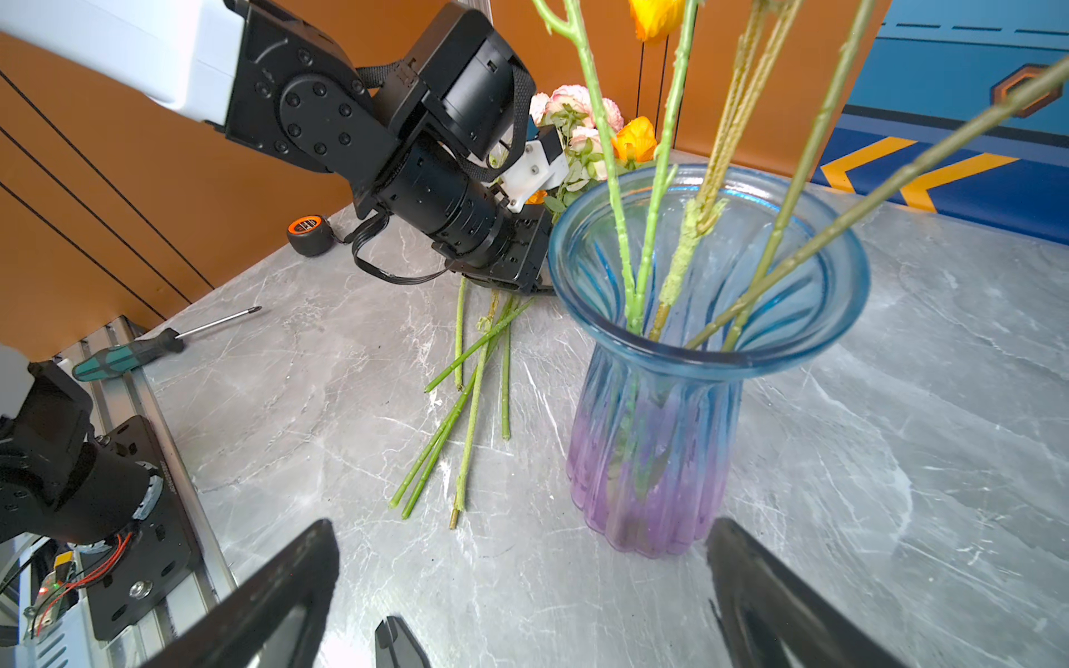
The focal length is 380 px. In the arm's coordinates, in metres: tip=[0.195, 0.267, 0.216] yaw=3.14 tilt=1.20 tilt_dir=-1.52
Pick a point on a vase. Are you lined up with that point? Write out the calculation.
Vase: pixel (670, 462)
Going straight down, the gripper lands at: (565, 625)
Offset right in the picture ≈ 0.061 m
Offset up in the picture ≈ 0.047 m
Picture right, in the arm's axes = (cos(yaw), sin(yaw)) = (cos(3.14), sin(3.14)) = (-1.000, 0.002)
Picture up, in the arm's axes = (-sin(yaw), cos(yaw)) = (-0.002, -1.000)
Move = offset right · picture right + offset up · picture up = 0.061 · (-1.000, 0.002) + 0.047 · (-0.002, -1.000) = (-0.061, -0.047) m
Goal = tip + move = (0.195, 0.267) + (-0.061, -0.047) = (0.134, 0.220) m
Distance to move = √((-0.061)² + (-0.047)²) = 0.077 m
Lined up (within 0.02 m)? 0.077 ≥ 0.02, so no
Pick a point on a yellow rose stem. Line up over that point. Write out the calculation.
Yellow rose stem: pixel (829, 235)
Going straight down, the gripper lands at: (565, 625)
Offset right in the picture ≈ 0.105 m
Offset up in the picture ≈ 0.073 m
Picture right, in the arm's axes = (cos(yaw), sin(yaw)) = (cos(3.14), sin(3.14)) = (-1.000, 0.002)
Picture up, in the arm's axes = (-sin(yaw), cos(yaw)) = (-0.002, -1.000)
Move = offset right · picture right + offset up · picture up = 0.105 · (-1.000, 0.002) + 0.073 · (-0.002, -1.000) = (-0.105, -0.073) m
Goal = tip + move = (0.195, 0.267) + (-0.105, -0.073) = (0.090, 0.194) m
Distance to move = √((-0.105)² + (-0.073)²) = 0.128 m
Already lined up (within 0.02 m)? 0.128 ≥ 0.02, so no
